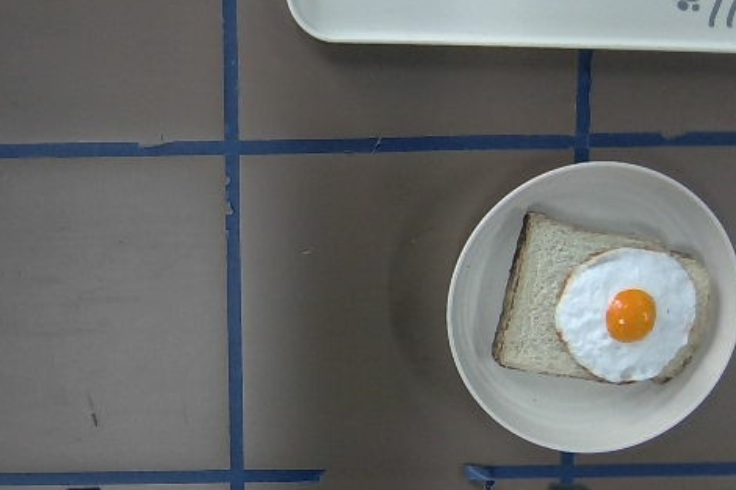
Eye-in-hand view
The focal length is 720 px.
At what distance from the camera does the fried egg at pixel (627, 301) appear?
about 48.3 centimeters
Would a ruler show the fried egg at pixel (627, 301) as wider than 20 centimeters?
no
